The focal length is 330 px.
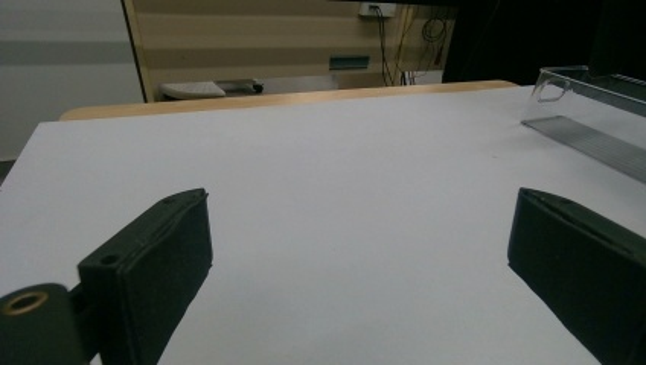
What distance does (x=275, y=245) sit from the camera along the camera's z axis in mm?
226

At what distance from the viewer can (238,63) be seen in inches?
55.35

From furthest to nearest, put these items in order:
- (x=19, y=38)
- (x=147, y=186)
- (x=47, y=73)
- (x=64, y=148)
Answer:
(x=47, y=73)
(x=19, y=38)
(x=64, y=148)
(x=147, y=186)

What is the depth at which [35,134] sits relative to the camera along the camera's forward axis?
323mm

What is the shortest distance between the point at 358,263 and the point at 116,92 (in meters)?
1.38

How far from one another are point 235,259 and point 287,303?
0.05 meters

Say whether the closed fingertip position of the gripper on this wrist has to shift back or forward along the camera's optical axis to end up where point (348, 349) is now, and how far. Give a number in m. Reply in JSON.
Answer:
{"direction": "forward", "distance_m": 0.055}

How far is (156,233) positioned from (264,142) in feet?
0.94

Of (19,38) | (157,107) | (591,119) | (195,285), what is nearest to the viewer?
(195,285)

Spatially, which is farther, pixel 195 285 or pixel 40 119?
pixel 40 119

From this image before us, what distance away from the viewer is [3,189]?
0.25m

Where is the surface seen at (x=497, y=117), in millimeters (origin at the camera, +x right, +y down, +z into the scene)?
(246, -92, 465)

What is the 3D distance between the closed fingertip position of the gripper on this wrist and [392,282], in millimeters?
114

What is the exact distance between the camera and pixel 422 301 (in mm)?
196

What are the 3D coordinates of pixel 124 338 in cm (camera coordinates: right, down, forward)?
(-3.7, 2.9, 6.0)

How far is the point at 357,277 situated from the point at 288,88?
1.87m

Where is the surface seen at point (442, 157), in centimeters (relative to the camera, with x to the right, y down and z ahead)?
(12.6, -2.7, 35.1)

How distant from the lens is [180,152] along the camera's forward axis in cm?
31.8

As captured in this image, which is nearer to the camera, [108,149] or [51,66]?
[108,149]

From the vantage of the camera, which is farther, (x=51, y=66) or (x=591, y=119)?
(x=51, y=66)

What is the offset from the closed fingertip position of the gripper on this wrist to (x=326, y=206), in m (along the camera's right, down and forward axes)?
(-0.007, 0.011, 0.153)

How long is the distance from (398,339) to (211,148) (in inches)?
9.72

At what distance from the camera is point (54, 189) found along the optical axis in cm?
25.7

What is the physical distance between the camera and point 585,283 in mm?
73

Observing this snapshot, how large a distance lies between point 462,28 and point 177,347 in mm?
1607

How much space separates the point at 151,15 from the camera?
3.893 feet

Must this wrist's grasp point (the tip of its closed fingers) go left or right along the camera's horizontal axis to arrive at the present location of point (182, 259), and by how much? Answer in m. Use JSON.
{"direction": "left", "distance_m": 0.044}
